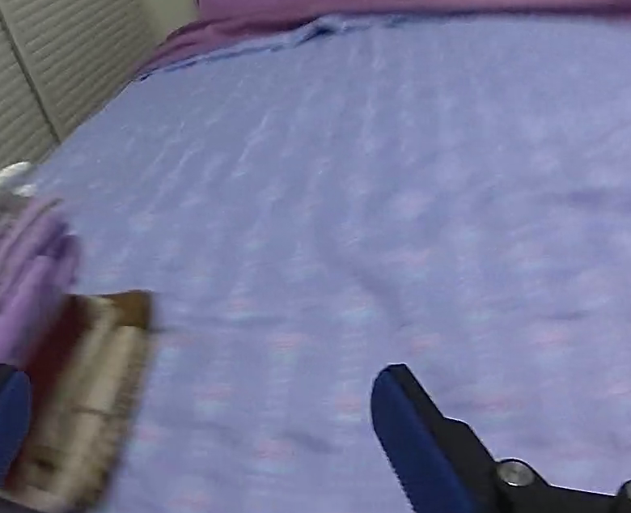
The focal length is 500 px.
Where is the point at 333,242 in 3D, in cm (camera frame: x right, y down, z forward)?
(1.7, -1.3, 45.1)

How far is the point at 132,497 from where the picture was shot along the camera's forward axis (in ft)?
0.989

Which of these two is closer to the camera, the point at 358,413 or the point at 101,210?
the point at 358,413

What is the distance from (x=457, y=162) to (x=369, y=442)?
313 mm

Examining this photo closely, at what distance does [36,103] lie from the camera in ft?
4.603

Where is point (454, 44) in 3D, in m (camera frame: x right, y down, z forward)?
(0.247, -0.342, 0.759)

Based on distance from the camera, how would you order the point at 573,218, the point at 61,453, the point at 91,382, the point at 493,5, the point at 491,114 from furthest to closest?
the point at 493,5 > the point at 491,114 > the point at 573,218 > the point at 91,382 > the point at 61,453

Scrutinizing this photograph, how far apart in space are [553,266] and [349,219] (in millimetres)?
196

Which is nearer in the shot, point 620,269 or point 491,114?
point 620,269

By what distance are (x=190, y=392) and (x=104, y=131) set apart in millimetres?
658

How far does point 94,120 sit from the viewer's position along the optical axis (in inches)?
35.92

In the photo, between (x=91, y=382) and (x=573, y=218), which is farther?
(x=573, y=218)

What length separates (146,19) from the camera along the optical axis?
6.706 feet

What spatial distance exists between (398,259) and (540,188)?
0.542 ft

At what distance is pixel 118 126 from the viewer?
83.8 centimetres

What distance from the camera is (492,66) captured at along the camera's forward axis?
665 millimetres

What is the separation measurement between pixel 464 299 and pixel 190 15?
6.933 ft

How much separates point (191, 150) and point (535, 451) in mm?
574

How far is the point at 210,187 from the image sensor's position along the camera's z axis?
0.575 m

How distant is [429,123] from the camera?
580 millimetres

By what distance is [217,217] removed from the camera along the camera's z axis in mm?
524

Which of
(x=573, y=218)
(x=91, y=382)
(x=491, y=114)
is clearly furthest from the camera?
(x=491, y=114)

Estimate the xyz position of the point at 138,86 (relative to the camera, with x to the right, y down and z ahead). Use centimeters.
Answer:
(-39.0, -38.9, 102.8)
